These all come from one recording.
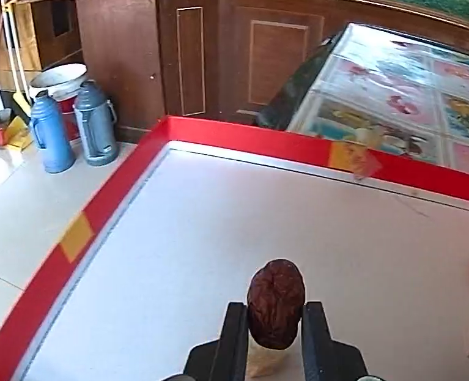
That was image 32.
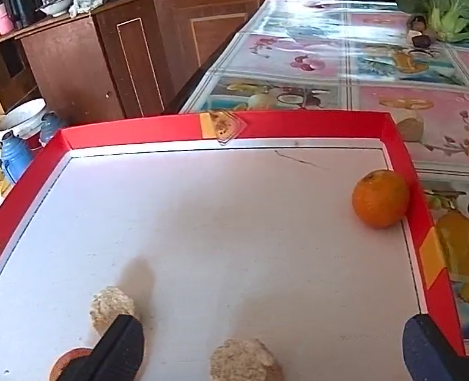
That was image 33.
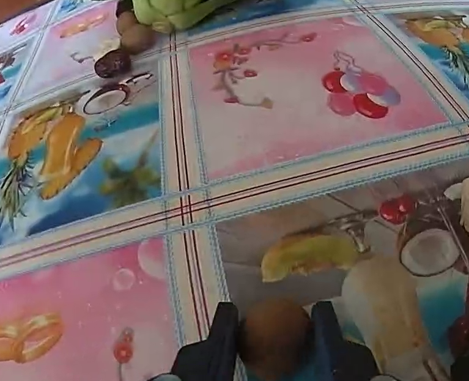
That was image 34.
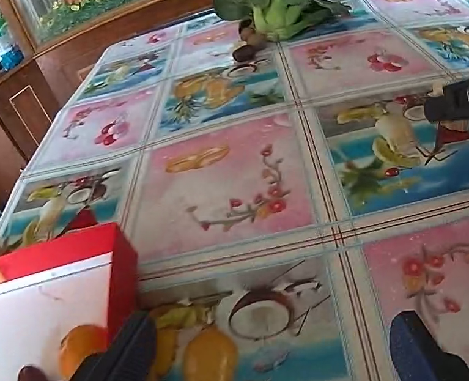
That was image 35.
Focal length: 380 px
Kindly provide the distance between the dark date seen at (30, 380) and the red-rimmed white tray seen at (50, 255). 83 millimeters
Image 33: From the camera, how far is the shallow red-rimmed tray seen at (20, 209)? 232 millimeters
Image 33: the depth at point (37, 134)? 1454 millimeters
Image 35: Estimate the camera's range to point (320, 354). 150 millimeters
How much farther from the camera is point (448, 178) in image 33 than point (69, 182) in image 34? 45 millimeters
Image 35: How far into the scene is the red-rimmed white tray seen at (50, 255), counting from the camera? 213 millimeters
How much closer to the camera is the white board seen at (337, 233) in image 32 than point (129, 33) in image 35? 963 millimeters
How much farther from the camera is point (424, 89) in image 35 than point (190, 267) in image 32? 78 millimeters
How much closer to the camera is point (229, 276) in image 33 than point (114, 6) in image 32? 1083 millimeters
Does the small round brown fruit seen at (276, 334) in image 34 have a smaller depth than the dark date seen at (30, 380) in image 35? Yes
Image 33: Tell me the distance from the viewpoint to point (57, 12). 1216 millimeters
